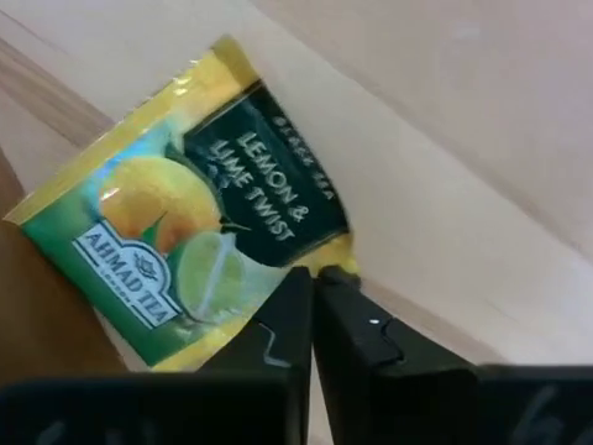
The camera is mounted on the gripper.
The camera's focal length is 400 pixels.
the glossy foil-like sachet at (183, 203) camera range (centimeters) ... 10
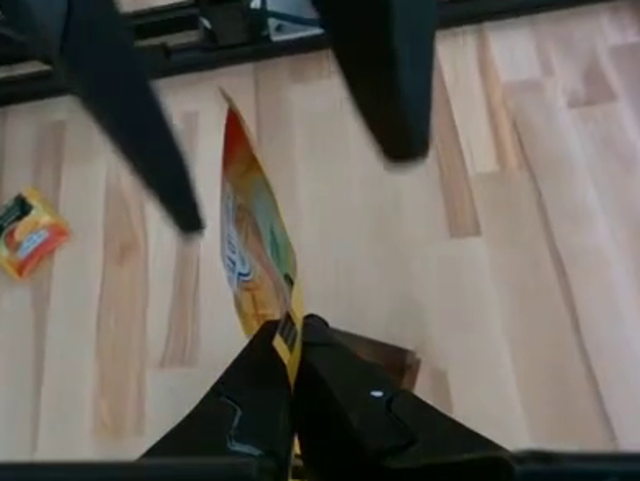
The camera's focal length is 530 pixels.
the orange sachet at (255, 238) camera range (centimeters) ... 12
